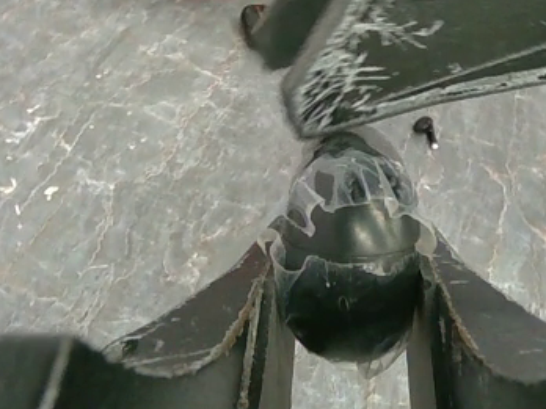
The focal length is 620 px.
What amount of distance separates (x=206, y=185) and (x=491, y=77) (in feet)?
1.112

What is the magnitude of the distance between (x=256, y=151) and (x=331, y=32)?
361mm

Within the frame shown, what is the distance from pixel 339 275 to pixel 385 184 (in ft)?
0.068

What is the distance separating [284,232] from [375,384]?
0.084m

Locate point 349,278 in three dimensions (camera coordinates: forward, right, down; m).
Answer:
(0.106, 0.013, 0.013)

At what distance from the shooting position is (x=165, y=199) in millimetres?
432

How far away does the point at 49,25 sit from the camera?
51.7cm

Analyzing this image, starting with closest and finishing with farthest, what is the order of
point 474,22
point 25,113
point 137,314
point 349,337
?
1. point 349,337
2. point 474,22
3. point 137,314
4. point 25,113

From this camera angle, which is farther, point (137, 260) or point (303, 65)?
point (137, 260)

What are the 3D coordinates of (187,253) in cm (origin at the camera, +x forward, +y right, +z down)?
(41.0, -5.3, 3.0)

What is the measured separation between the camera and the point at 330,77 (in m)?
0.122

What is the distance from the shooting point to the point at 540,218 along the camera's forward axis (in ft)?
1.635

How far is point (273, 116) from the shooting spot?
0.507 m

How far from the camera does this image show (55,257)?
389mm

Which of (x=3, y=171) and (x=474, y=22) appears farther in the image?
(x=3, y=171)

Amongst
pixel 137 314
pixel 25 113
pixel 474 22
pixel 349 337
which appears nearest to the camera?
pixel 349 337

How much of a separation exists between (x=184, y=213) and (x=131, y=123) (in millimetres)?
90

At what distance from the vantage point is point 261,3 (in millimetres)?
605

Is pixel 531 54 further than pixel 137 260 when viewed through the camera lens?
No

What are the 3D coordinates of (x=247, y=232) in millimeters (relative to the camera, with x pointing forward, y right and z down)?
(429, -16, 19)

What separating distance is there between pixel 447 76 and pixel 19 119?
15.30 inches

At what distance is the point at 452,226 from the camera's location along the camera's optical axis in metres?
0.472

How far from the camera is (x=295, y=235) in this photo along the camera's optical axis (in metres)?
0.121
